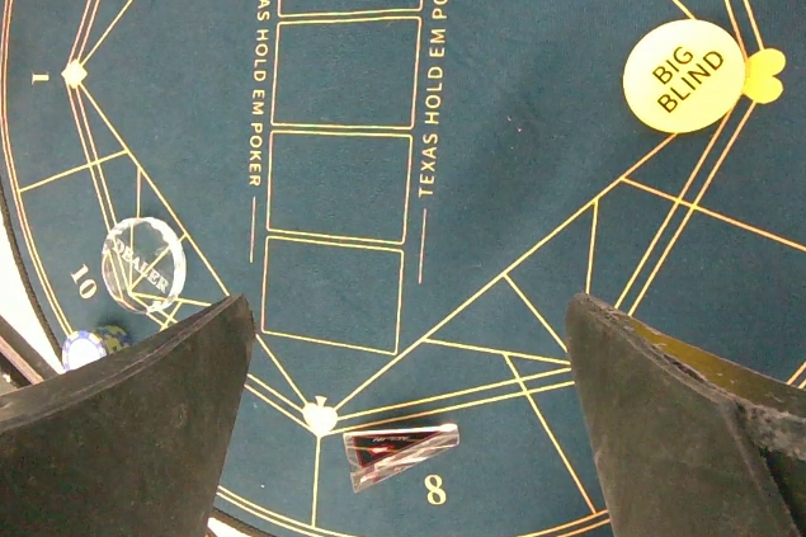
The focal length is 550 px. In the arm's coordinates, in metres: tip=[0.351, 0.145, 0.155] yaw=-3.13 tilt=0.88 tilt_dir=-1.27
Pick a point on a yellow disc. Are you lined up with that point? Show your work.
Yellow disc: pixel (683, 79)
Where the gripper would land if lowered vertically: (504, 262)
Offset right in the image ≈ 0.084 m
Offset up in the image ≈ 0.085 m
Image right, in the arm's axes = (cos(yaw), sin(yaw)) = (cos(-3.13), sin(-3.13)) = (-1.000, -0.012)
Image up, in the arm's axes = (-sin(yaw), cos(yaw)) = (0.012, -1.000)
Move = offset right × image right + offset up × image up = 0.084 × (-1.000, -0.012) + 0.085 × (0.012, -1.000) = (-0.083, -0.086) m
Target = tip + move = (0.351, 0.145) + (-0.083, -0.086) = (0.268, 0.059) m
Distance to move = √((-0.083)² + (-0.086)²) = 0.120 m
Lined up (within 0.02 m)? 0.120 ≥ 0.02, so no
